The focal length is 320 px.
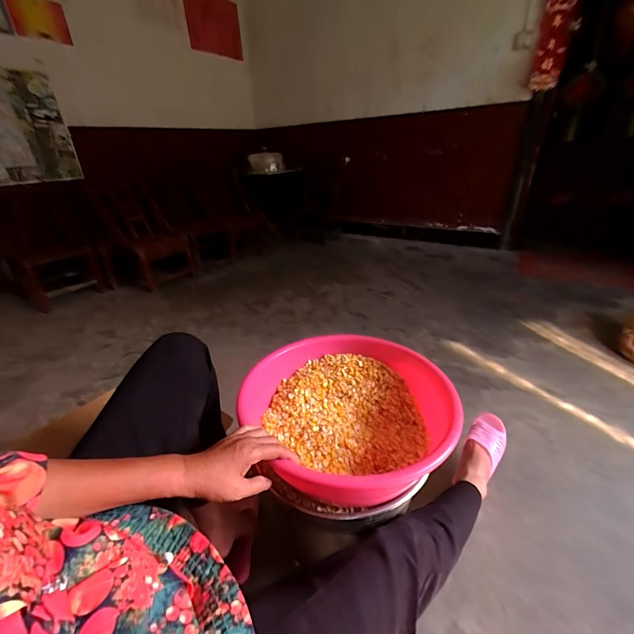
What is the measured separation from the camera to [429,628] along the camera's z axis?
58.0 centimetres

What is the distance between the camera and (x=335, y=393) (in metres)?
0.654

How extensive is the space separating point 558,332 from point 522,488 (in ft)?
2.843

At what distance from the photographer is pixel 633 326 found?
4.036 feet

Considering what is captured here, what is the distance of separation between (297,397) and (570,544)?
64.4 centimetres

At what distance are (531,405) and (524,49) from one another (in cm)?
196.5

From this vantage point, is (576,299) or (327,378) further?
(576,299)

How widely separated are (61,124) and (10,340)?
4.390ft

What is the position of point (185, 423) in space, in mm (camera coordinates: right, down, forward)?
(-216, 176, 537)

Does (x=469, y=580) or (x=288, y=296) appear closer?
(x=469, y=580)

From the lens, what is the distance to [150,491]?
35.4cm

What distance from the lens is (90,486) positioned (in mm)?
327

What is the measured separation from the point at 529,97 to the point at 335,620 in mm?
2497

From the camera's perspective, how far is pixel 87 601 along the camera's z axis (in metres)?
0.241

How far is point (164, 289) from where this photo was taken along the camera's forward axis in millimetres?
2036

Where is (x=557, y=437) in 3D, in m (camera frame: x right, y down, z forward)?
(0.679, 0.341, 0.918)

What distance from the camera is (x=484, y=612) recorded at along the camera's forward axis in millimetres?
605

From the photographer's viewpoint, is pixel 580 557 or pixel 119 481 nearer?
pixel 119 481

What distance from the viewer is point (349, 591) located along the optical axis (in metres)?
0.365

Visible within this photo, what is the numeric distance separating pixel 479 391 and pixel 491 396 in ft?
0.125

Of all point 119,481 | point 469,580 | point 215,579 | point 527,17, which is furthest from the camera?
point 527,17

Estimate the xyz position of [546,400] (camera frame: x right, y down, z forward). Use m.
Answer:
(0.744, 0.271, 1.055)

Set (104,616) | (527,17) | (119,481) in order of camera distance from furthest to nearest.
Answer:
(527,17)
(119,481)
(104,616)
